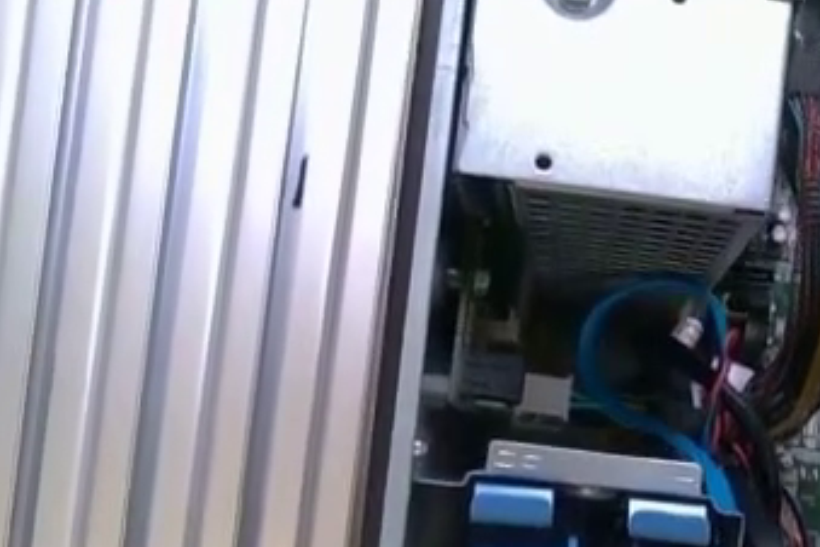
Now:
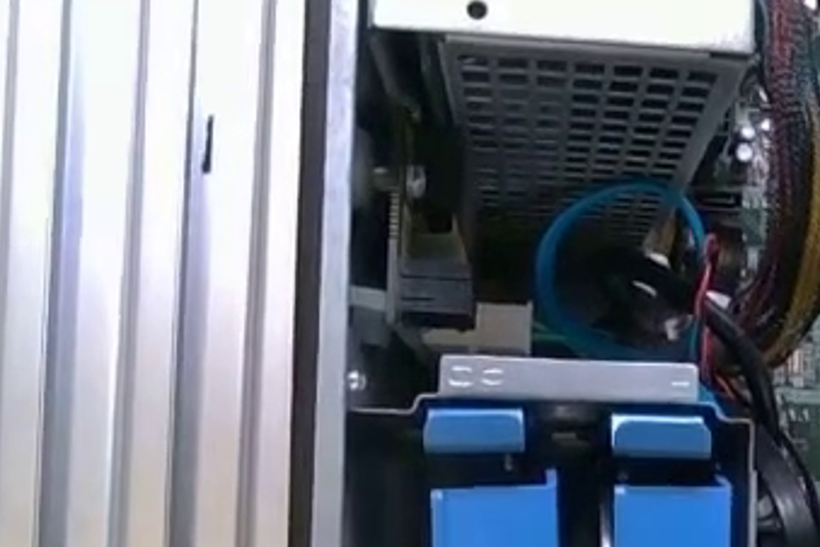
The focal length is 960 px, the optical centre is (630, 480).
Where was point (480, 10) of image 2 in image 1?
[546, 163]
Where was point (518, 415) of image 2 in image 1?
[549, 496]
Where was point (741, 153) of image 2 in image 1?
[776, 234]
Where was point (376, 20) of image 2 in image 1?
[459, 166]
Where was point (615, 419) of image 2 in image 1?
[632, 504]
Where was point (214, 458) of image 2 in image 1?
[283, 465]
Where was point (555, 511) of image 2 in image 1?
out of view
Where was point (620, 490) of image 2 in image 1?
out of view
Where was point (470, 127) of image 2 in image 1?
[531, 234]
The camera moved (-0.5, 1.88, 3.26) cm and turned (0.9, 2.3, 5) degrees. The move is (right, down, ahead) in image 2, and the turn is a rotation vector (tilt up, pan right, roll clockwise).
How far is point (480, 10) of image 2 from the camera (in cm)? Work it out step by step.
In image 1: (546, 163)
Lens distortion: small
Corrected for the turn = (546, 163) rotated by (-0.9, -2.3, -5) degrees = (481, 188)
Disparity in y = 188 - 10 = 178 px
Pixels from centre = 188 - 480 = -292 px
Depth = (focal length * move down - pixels from centre * move ahead) / disparity = (960 * 1.88 - (-292) * 3.26) / 178 = (1804.8 - (-951.92)) / 178 = 2756.72 / 178 = 15.5 cm
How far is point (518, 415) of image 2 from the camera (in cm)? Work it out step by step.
In image 1: (549, 496)
Lens distortion: small
Corrected for the turn = (549, 496) rotated by (-0.9, -2.3, -5) degrees = (512, 520)
Disparity in y = 520 - 415 = 105 px
Pixels from centre = 520 - 480 = 40 px
Depth = (focal length * move down - pixels from centre * move ahead) / disparity = (960 * 1.88 - 40 * 3.26) / 105 = (1804.8 - 130.4) / 105 = 1674.4 / 105 = 15.9 cm
